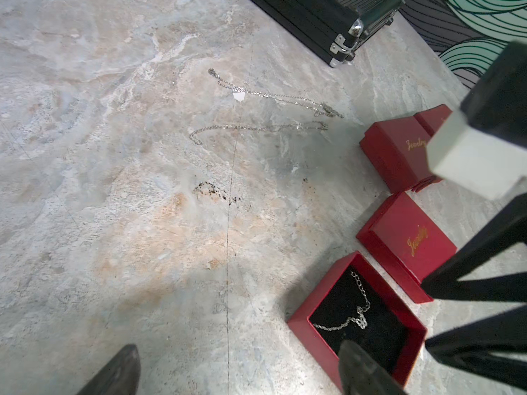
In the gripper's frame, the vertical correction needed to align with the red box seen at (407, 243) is 49 millimeters down.
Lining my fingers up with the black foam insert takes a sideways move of 126 millimeters to the right.
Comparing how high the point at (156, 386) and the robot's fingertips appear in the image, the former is lower.
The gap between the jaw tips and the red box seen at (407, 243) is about 233 millimeters.
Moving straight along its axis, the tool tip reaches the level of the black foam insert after 79 millimeters.
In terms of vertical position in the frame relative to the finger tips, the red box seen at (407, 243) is further up.
